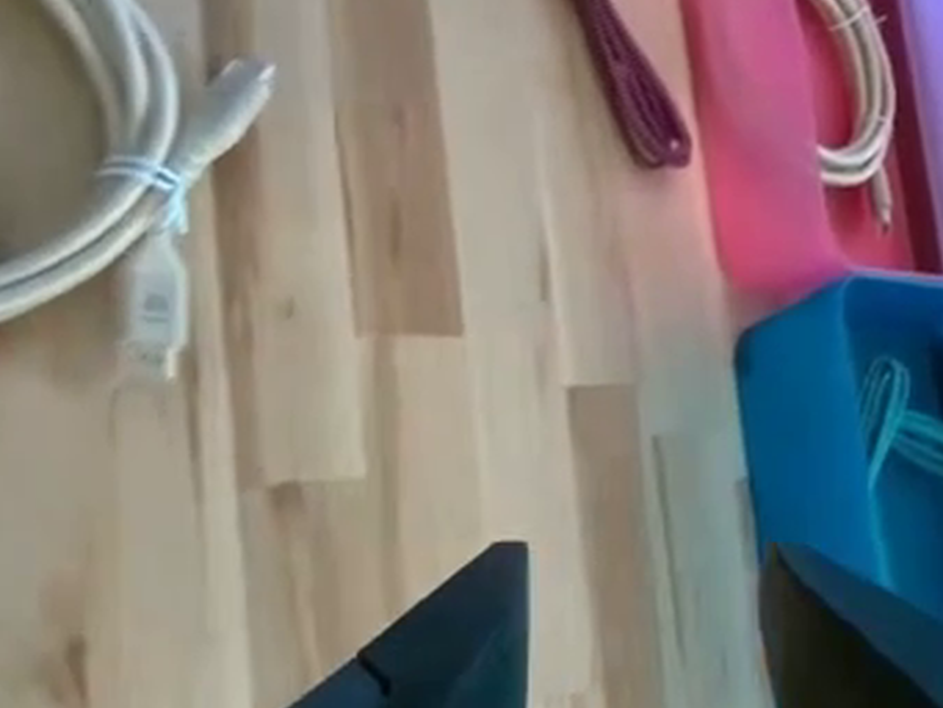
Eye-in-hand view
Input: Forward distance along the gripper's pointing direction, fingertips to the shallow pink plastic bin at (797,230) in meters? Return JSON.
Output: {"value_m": 0.294}
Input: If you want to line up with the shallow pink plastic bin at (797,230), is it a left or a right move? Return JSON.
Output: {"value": "right"}
